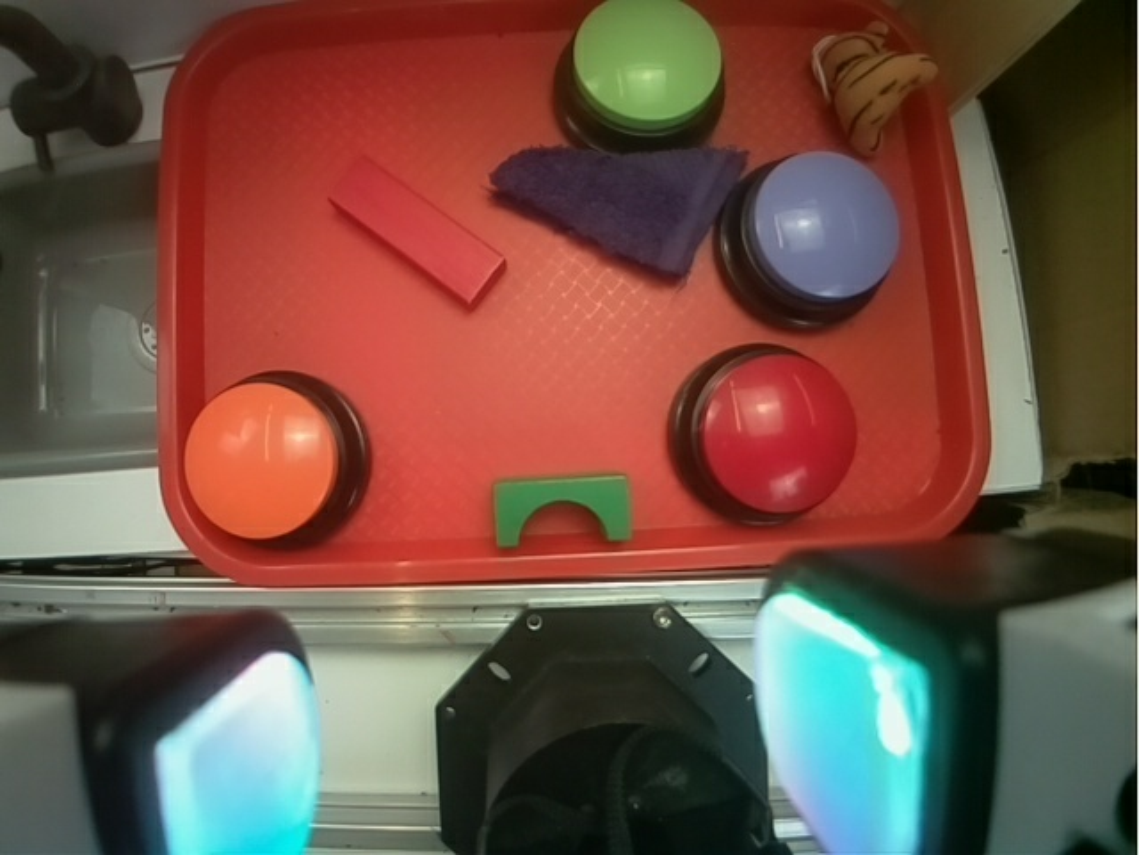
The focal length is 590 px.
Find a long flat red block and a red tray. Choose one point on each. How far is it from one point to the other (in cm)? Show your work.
Long flat red block: at (417, 228), depth ≈ 28.9 cm
Red tray: at (534, 412), depth ≈ 29.5 cm
Offset across the image ≈ 10.8 cm
Depth offset = 29.5 - 28.9 = 0.6 cm
Distance = √(offset across the image² + depth offset²) = √(10.8² + 0.6²) = 10.8 cm
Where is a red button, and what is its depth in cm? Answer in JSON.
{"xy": [771, 430], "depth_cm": 26.7}
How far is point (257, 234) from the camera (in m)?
0.30
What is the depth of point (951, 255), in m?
0.29
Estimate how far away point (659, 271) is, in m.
0.30
